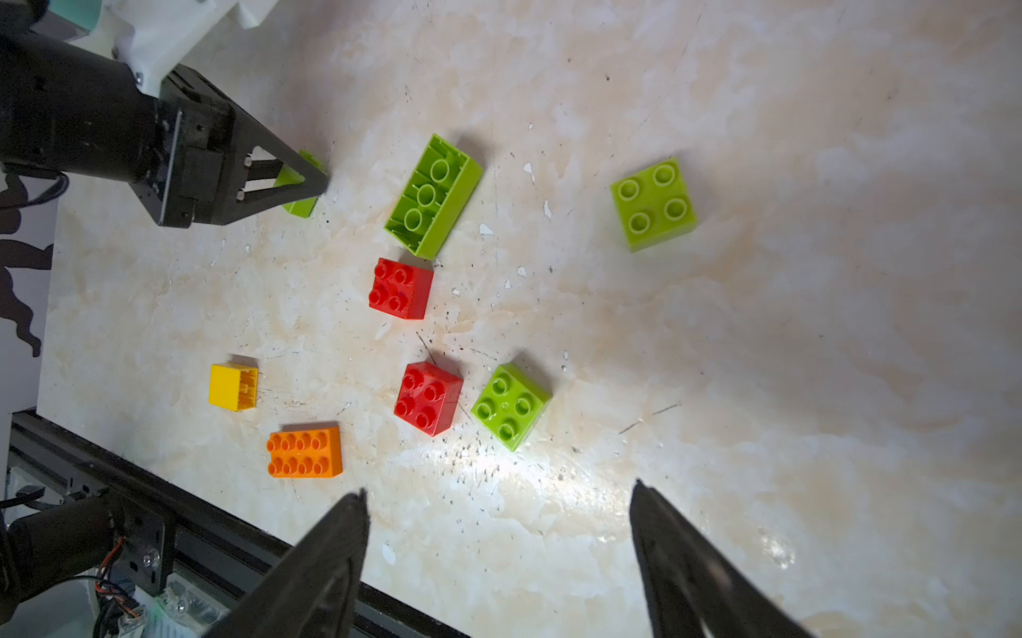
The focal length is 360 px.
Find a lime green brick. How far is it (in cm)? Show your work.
Location: (509, 406)
Edge pixels: (490, 430), (529, 378)
Size in the image = √((529 − 490)² + (430 − 378)²) = 65 px
Real size ≈ 3.4 cm
Distance = focal length × real size ÷ size in the image = 360 × 3.4 ÷ 65 = 18.8 cm
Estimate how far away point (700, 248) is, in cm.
18.1
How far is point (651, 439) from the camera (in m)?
0.186
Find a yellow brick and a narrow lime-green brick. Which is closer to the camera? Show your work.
Yellow brick: at (232, 377), depth ≈ 29.5 cm
Narrow lime-green brick: at (445, 176), depth ≈ 22.8 cm
Compare the depths: 22.8 < 29.5
Closer to the camera: narrow lime-green brick
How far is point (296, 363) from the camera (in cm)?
28.8
